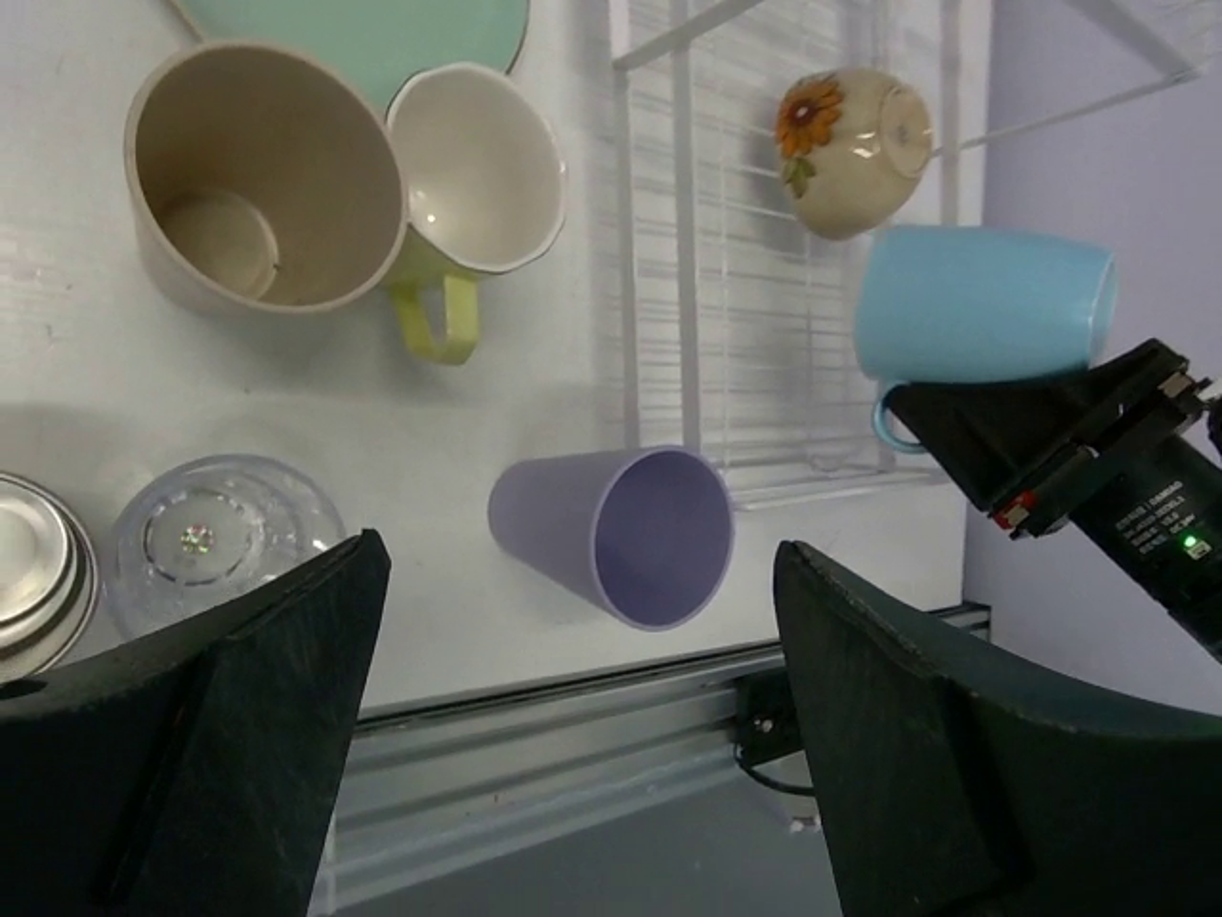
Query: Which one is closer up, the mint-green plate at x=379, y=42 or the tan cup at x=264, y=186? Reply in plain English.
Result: That would be the tan cup.
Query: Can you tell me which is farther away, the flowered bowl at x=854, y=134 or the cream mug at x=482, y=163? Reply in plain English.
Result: Looks like the flowered bowl.
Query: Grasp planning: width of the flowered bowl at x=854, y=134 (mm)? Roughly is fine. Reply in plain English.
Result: It's about 105 millimetres across.
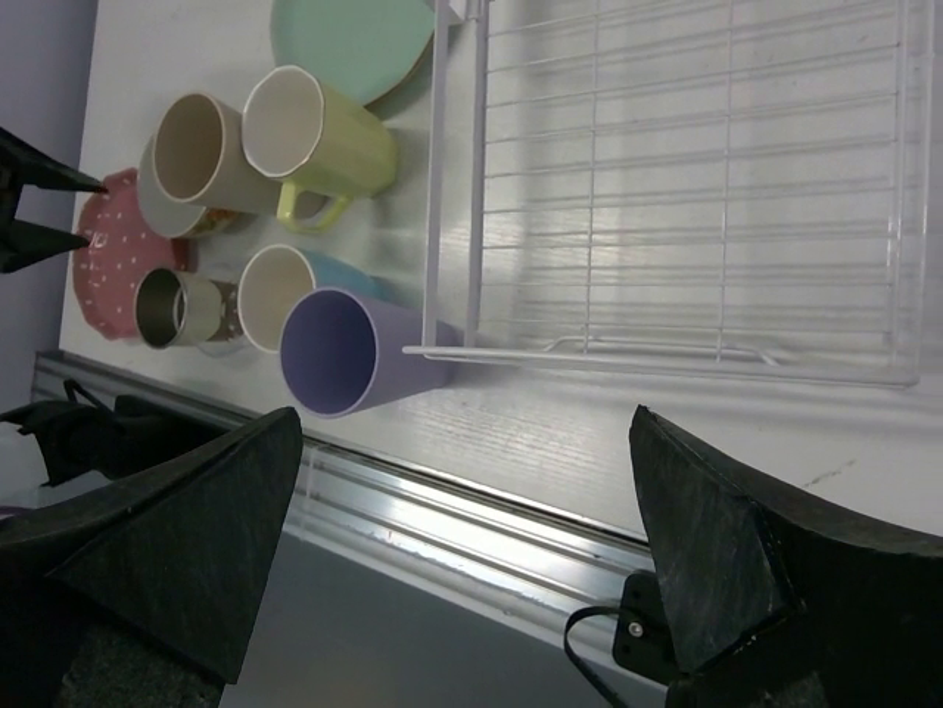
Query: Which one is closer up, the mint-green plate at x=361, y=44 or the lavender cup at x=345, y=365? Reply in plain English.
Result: That would be the lavender cup.
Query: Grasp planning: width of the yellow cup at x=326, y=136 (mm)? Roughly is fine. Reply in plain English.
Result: It's about 91 millimetres across.
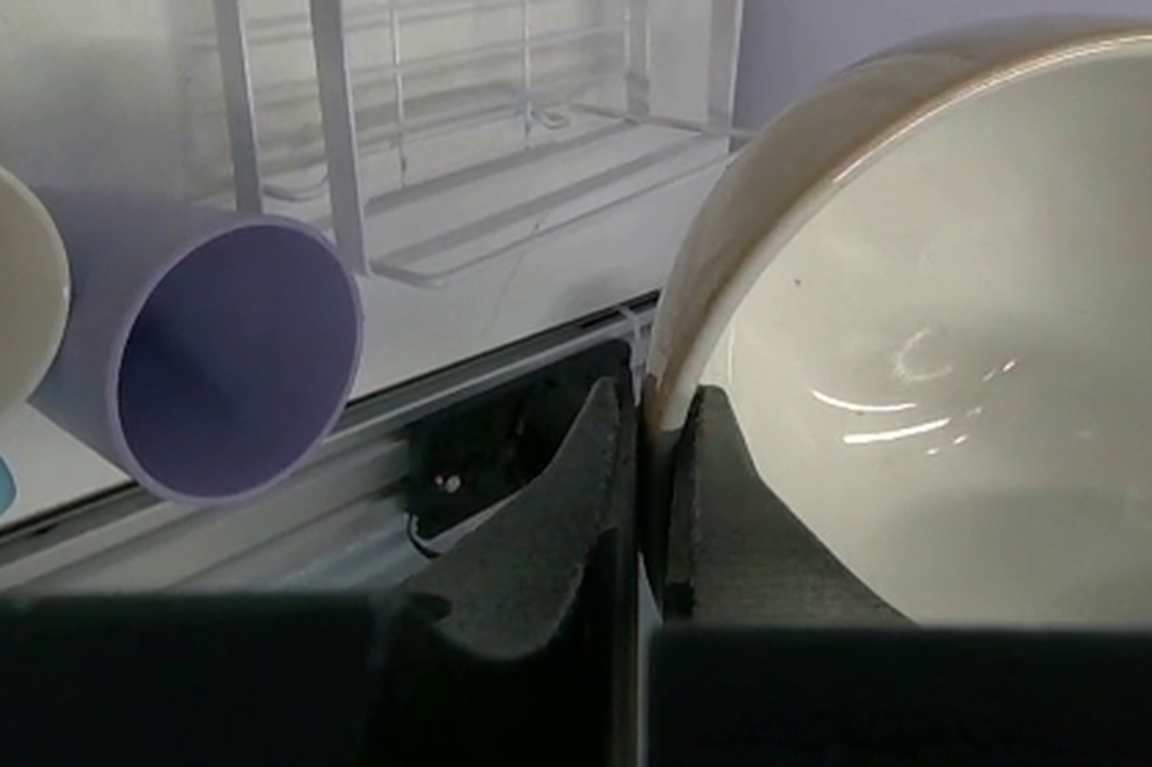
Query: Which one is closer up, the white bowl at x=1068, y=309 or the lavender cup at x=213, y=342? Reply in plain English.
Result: That would be the white bowl.
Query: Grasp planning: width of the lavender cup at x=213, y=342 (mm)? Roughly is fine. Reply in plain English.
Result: It's about 87 millimetres across.
